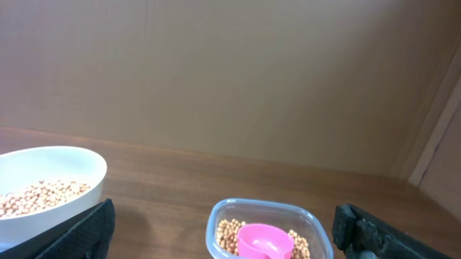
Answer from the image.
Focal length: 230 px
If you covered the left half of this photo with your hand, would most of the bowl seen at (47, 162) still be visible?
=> no
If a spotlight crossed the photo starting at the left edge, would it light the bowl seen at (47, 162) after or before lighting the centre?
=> before
